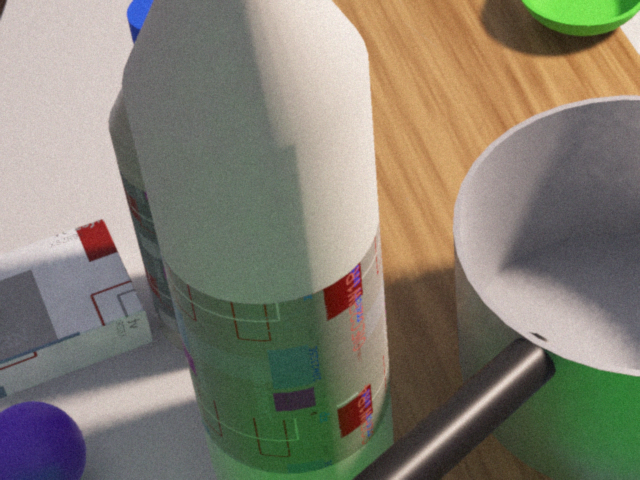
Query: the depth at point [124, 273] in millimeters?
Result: 708 mm
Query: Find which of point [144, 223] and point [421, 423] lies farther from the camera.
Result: point [144, 223]
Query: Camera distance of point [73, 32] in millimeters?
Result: 889 mm
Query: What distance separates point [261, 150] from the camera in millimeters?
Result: 459 mm
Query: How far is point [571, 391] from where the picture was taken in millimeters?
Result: 578 mm
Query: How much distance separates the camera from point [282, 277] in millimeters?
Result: 507 mm
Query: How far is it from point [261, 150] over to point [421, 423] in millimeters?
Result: 139 mm
